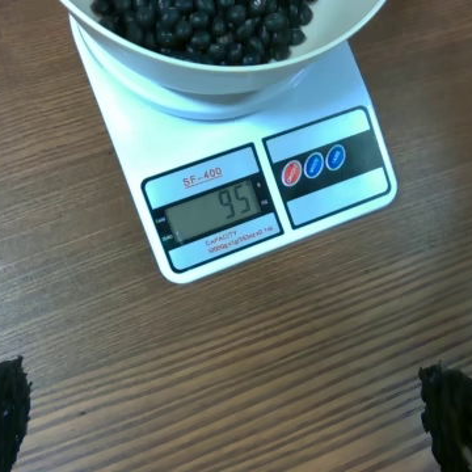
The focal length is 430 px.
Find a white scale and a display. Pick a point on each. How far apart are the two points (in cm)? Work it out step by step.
White scale: pixel (256, 168), depth ≈ 24.3 cm
Display: pixel (227, 205), depth ≈ 24.1 cm
Difference across the image ≈ 2.7 cm
Depth difference = 24.3 − 24.1 = 0.2 cm
Total distance = √(difference across the image² + depth difference²) = √(2.7² + 0.2²) = 2.7 cm
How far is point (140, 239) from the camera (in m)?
0.25
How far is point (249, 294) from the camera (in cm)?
25.9
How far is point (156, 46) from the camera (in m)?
0.21
